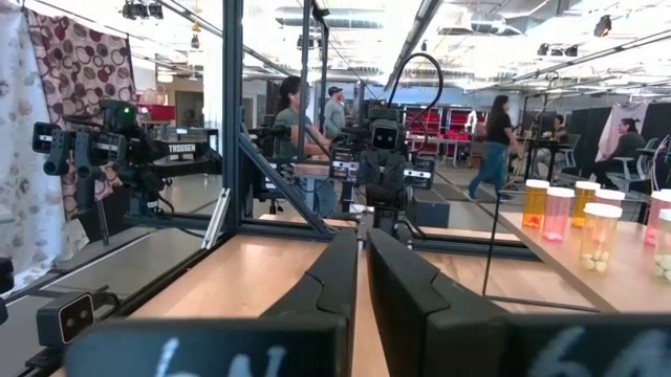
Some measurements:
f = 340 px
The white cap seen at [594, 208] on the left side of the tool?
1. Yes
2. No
2
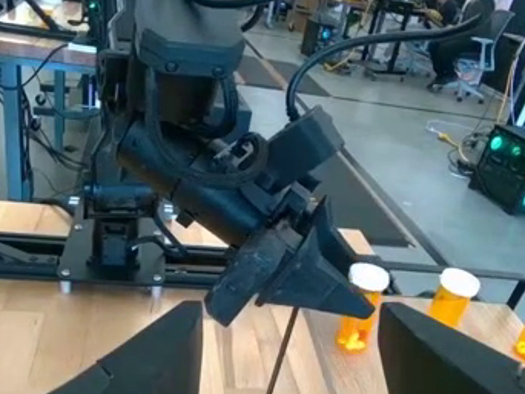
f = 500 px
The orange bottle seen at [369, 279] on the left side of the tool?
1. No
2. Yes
1
